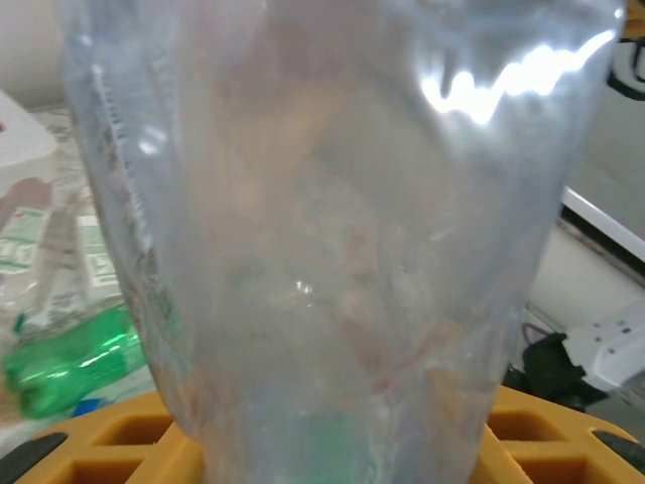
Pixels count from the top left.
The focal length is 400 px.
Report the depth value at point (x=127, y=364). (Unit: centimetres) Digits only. 33.7
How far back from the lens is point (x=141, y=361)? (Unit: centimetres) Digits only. 34.8
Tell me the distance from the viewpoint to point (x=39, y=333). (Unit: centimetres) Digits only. 36.2
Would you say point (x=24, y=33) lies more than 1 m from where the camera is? no
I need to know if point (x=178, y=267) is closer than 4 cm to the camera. no
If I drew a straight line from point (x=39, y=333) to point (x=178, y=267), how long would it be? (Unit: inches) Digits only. 15.2
